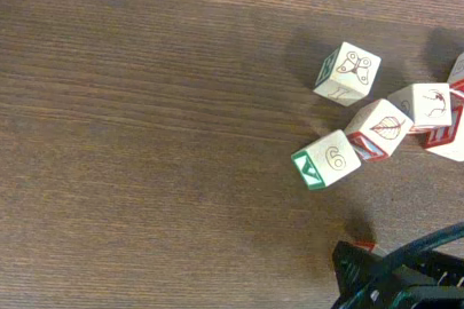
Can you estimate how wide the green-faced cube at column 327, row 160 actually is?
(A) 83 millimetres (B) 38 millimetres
(B) 38 millimetres
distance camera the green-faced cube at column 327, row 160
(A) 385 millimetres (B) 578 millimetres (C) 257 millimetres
(C) 257 millimetres
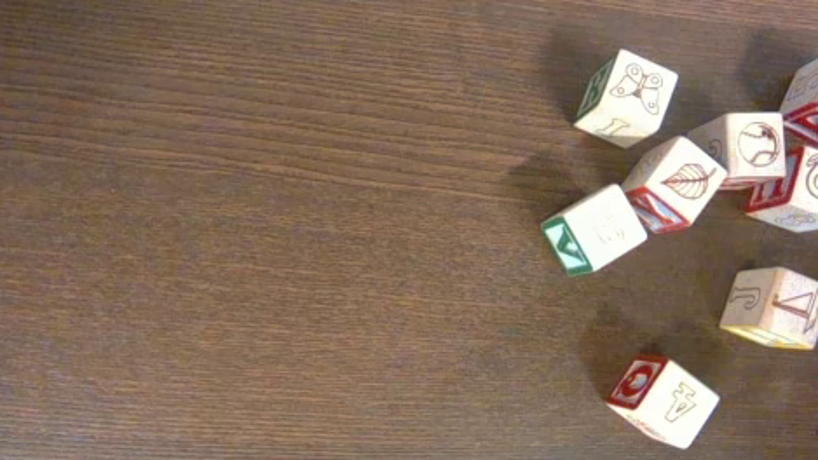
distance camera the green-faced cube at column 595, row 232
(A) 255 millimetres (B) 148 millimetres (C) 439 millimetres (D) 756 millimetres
(A) 255 millimetres
